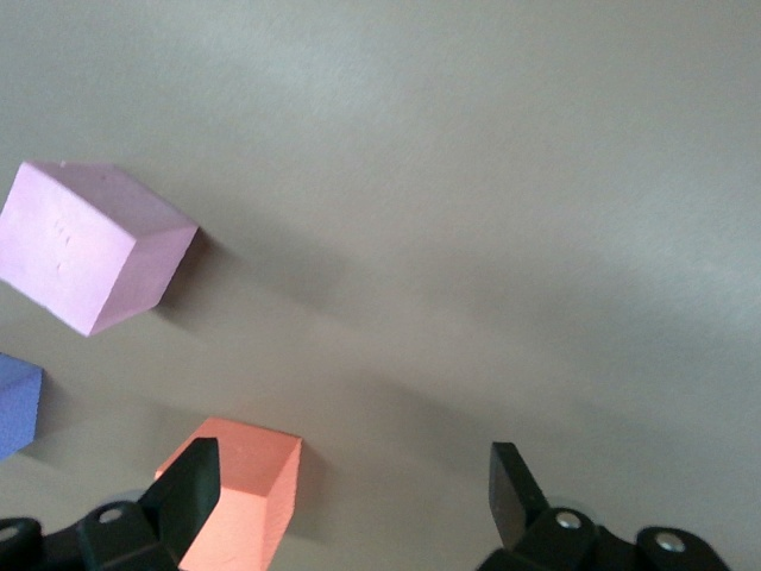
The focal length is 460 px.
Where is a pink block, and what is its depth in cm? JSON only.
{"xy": [93, 246], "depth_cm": 21.4}
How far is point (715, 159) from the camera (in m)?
0.23
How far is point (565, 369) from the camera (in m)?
0.26
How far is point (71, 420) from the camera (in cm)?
31.1
